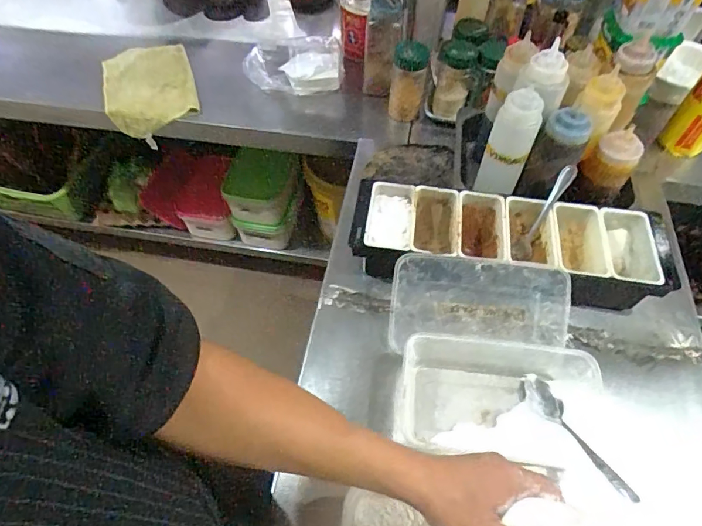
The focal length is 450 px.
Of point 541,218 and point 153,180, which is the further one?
point 153,180

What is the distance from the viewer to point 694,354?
0.687 m

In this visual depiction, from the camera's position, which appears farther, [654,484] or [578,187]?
[578,187]

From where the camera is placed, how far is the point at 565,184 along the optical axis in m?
0.722

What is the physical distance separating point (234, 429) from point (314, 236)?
103.1cm

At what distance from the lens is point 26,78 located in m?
1.059

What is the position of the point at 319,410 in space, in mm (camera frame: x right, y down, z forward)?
(-27, 126, 386)

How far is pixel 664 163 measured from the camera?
0.933m

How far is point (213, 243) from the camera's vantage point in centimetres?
145.2

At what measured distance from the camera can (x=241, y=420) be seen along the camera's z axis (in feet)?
1.185

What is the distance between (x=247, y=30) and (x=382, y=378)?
0.833 metres

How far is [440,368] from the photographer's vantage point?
67.9cm

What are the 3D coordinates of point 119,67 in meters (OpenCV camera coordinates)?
(-0.484, -0.408, 0.943)

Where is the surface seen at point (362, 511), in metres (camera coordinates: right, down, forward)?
(0.014, 0.295, 0.535)

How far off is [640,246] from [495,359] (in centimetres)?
32.5

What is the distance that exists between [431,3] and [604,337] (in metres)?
0.762

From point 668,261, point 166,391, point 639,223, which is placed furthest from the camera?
point 639,223

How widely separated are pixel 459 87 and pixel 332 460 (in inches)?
31.64

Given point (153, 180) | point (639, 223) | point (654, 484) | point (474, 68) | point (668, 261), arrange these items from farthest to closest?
point (153, 180) > point (474, 68) > point (639, 223) > point (668, 261) > point (654, 484)

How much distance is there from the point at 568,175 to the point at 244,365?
1.949ft

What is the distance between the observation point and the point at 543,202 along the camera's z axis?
0.751 metres

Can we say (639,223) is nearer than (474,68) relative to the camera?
Yes

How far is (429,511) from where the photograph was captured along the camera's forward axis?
14.72 inches
